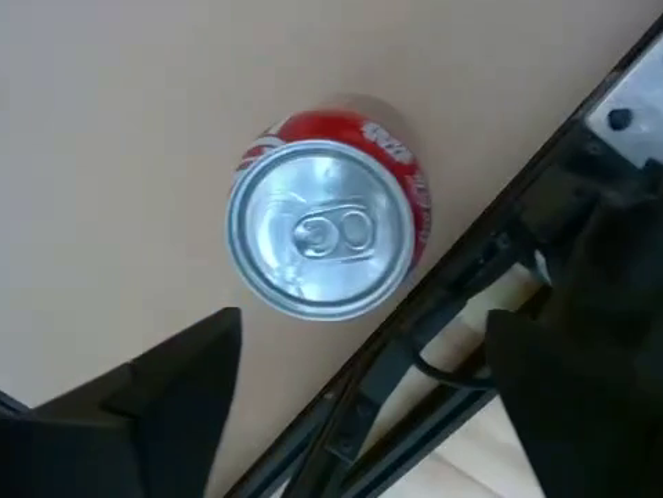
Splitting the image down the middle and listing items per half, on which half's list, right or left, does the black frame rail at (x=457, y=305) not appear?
left
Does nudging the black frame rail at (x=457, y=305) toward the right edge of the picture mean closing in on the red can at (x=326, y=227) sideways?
no
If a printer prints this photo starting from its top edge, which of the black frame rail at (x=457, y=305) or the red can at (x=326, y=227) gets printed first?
the red can
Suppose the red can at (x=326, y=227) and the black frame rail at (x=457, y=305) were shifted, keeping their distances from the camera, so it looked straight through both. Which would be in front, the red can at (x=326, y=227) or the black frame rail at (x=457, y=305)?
the red can
